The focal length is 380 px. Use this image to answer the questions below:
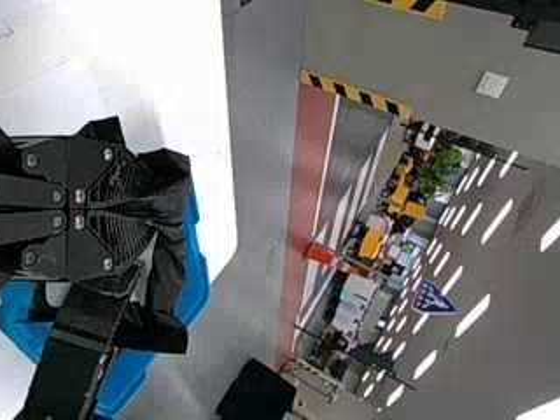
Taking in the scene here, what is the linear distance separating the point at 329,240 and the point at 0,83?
623.5cm

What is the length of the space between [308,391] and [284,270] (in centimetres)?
432.3

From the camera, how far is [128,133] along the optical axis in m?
0.433

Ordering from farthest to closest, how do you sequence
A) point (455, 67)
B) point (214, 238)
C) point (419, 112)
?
point (419, 112) → point (455, 67) → point (214, 238)

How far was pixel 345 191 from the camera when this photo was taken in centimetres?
581.2

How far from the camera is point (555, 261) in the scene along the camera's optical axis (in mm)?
4513

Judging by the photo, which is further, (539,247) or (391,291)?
(391,291)

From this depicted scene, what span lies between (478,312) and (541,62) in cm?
483.1

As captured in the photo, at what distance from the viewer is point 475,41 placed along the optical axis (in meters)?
1.973

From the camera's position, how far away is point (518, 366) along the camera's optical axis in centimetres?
439.4

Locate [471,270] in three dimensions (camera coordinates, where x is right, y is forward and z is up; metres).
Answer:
(3.378, 6.716, -1.066)

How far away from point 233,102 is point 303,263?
3.620 metres

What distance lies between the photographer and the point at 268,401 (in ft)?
14.601

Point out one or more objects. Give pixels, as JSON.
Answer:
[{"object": "black packet", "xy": [167, 319]}]

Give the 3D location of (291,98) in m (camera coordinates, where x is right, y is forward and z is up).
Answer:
(0.081, 2.725, 0.802)

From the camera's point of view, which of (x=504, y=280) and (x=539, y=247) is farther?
(x=504, y=280)

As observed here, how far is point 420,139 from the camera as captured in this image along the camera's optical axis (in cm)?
919.9

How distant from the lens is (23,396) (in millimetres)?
449
